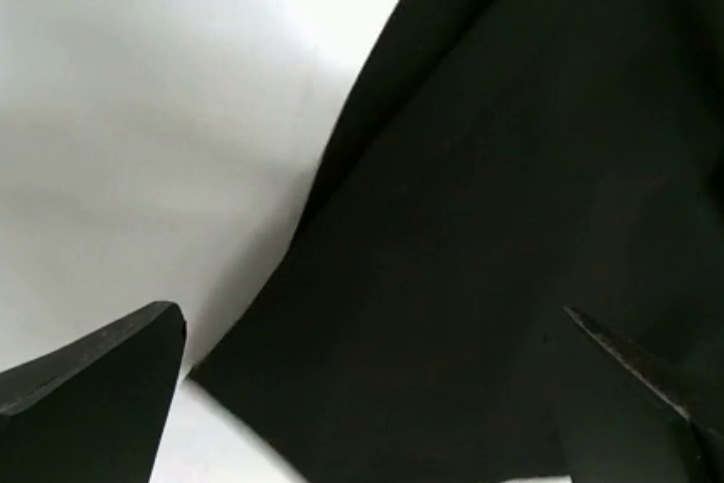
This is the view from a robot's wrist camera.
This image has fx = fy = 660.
Are my fingertips within 6 cm of the dark fabric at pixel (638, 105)?
No.
